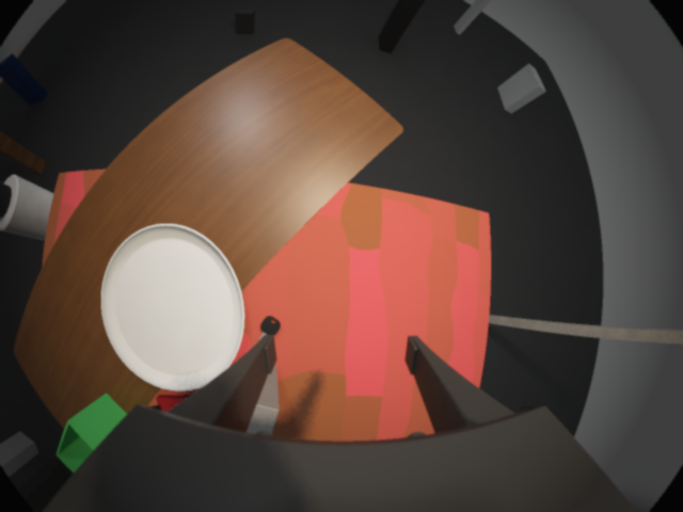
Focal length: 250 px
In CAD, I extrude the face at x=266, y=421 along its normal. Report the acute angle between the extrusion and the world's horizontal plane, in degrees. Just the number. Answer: 90
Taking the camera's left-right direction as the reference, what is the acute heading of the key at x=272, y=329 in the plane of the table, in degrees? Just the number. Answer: 56
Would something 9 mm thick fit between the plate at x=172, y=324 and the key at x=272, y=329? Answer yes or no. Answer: yes
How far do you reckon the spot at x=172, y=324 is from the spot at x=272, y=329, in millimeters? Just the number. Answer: 106
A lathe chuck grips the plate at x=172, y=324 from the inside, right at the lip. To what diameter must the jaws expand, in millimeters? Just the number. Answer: 165
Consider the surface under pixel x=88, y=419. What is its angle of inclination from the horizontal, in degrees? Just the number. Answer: 90
